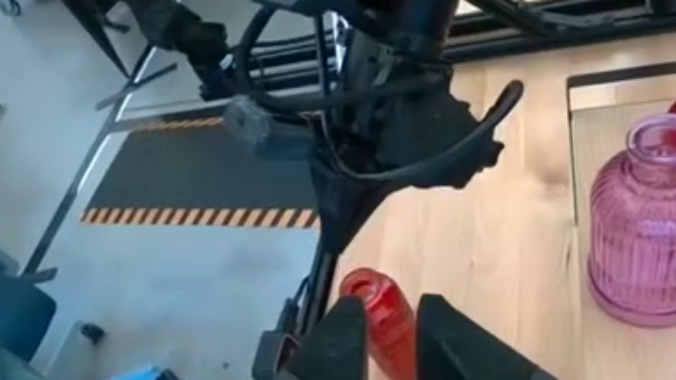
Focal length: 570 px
**Question:** Tell me the distance from the viewpoint to the spot at (160, 62).
**Answer:** In camera coordinates, the spot at (160, 62) has a depth of 2.67 m.

**Question:** What's the camera's distance to the spot at (673, 160)?
**Answer:** The spot at (673, 160) lies at roughly 0.27 m from the camera.

**Question:** What's the range from the camera to the spot at (305, 140)?
**Answer:** The distance between the lens and the spot at (305, 140) is 0.30 m.

